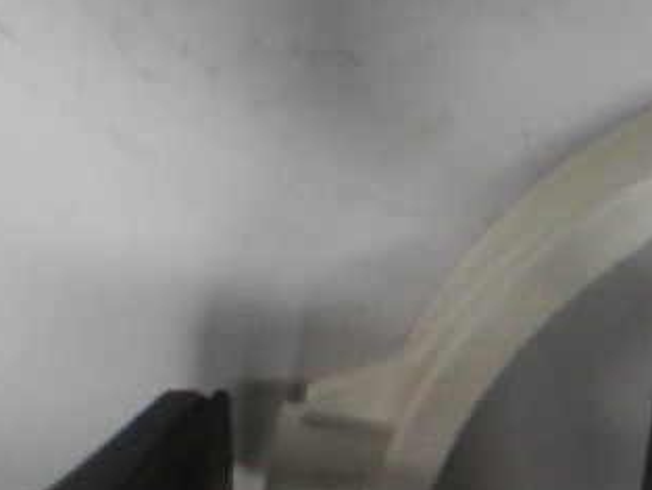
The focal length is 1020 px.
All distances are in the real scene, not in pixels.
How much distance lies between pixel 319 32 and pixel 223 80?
0.040 ft

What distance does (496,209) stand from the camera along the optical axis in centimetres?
12.0

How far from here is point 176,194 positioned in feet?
0.401

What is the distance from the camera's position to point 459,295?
119mm

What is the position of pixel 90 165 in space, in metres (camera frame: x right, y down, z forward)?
(-0.027, -0.009, 0.122)

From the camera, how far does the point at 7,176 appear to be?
123 mm

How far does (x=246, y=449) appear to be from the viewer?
132 mm

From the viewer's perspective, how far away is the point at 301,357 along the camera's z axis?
128 mm

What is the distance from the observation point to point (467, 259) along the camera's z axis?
4.76 inches

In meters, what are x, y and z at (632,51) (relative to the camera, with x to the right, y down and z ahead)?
(0.035, -0.022, 0.113)

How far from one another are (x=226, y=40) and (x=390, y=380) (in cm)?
4.4

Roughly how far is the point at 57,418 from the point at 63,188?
0.030m

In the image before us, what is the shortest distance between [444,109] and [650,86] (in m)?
0.024

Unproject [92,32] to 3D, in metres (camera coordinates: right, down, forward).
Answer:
(-0.026, -0.024, 0.117)

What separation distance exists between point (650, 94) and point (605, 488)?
0.169ft

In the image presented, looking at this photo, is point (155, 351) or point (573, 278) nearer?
point (573, 278)

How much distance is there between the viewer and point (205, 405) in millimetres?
115

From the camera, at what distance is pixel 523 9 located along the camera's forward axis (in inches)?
4.42

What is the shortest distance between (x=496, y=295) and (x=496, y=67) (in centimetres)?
2.6
